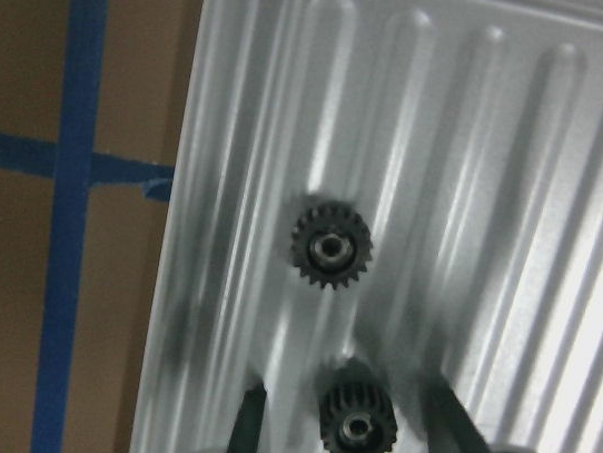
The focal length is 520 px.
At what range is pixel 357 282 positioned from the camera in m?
0.146

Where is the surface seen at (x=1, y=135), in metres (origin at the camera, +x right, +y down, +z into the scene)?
(-0.083, -0.025, 0.145)

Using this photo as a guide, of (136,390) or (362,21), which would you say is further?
(136,390)

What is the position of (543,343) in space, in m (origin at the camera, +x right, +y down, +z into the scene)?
(0.069, 0.034, 0.147)

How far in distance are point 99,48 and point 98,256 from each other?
0.188 ft

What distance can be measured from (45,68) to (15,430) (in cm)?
11.1

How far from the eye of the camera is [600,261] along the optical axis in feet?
0.464

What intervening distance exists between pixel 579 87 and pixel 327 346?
9.8 centimetres

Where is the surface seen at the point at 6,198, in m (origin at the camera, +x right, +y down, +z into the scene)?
(-0.084, -0.008, 0.148)

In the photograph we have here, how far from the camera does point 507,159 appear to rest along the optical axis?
13.8 centimetres

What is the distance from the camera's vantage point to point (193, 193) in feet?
0.468

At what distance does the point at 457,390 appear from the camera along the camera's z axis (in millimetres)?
151

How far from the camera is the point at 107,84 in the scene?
0.462 ft

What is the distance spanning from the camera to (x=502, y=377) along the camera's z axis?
0.490 feet

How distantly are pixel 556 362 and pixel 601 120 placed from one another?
6.8cm

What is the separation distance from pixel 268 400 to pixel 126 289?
5.3 centimetres

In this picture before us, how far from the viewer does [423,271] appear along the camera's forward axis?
14.5 centimetres

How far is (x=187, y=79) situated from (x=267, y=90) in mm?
22

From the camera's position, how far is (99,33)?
139mm
